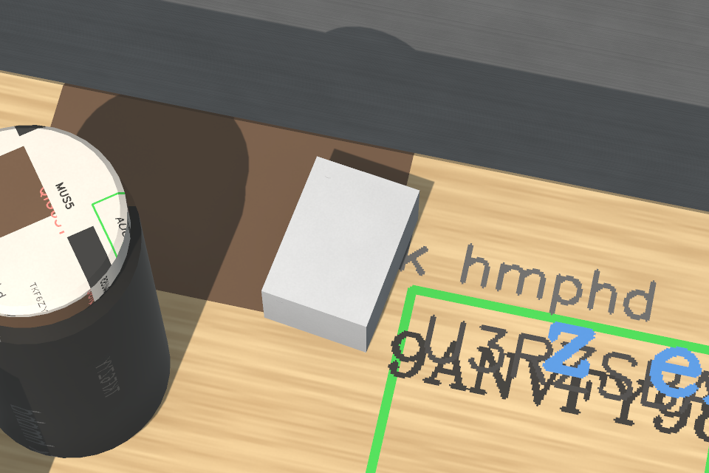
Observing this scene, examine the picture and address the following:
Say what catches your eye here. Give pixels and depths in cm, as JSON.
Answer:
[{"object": "block", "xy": [340, 253], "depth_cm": 80.7}]

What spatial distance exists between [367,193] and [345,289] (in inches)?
1.52

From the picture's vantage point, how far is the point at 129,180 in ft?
2.781

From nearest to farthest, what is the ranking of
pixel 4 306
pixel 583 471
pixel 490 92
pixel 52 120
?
pixel 4 306 < pixel 583 471 < pixel 52 120 < pixel 490 92

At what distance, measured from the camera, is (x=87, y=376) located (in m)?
0.728

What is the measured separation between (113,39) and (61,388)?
0.684 meters

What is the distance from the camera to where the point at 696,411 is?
0.811 m

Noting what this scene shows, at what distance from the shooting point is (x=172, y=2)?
1329mm

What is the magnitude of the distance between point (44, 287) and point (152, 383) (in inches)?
4.45

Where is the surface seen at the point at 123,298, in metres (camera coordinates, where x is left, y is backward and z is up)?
(0.073, -0.701, -0.020)

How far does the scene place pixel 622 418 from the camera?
0.810m

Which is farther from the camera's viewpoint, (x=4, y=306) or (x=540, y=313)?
(x=540, y=313)

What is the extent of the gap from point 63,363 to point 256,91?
0.715 m

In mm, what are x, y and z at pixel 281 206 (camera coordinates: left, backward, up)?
(28, -843, 11)

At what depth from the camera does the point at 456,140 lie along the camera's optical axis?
141.4cm

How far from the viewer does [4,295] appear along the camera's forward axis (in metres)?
0.676

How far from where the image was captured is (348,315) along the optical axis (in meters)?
0.797

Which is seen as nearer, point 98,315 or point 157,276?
point 98,315
